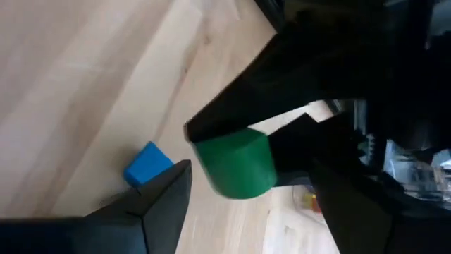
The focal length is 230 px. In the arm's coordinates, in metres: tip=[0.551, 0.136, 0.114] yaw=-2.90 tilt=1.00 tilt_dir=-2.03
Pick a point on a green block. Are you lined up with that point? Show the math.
Green block: pixel (236, 164)
Spot straight below the gripper: (250, 166)
Error right in the picture ≈ -0.015 m
Error up in the picture ≈ -0.002 m
Picture right, in the arm's axes = (cos(yaw), sin(yaw)) = (cos(-2.90), sin(-2.90)) = (-0.971, -0.239)
Picture up, in the arm's axes = (-sin(yaw), cos(yaw)) = (0.239, -0.971)
Move = error right * picture right + error up * picture up = -0.015 * (-0.971, -0.239) + (-0.002) * (0.239, -0.971) = (0.014, 0.006) m
Goal = tip + move = (0.551, 0.136) + (0.014, 0.006) = (0.565, 0.142) m
Length of the move = sqrt(0.014^2 + 0.006^2) = 0.015 m
Lined up (within 0.02 m)? 0.015 < 0.02, so yes
